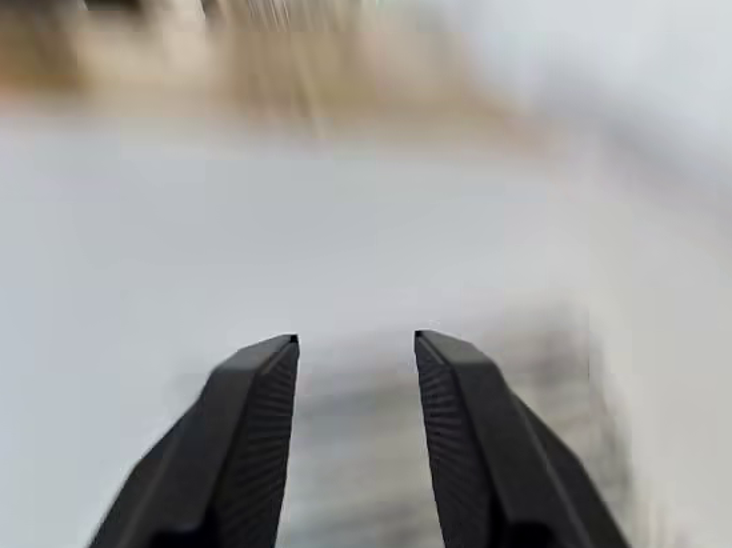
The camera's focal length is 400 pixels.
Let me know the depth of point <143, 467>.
6.0 cm
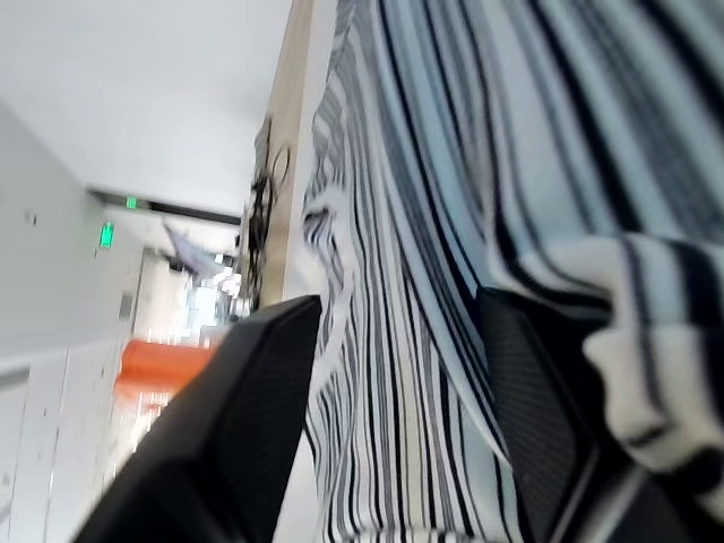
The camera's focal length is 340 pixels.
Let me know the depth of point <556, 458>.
6.1 cm
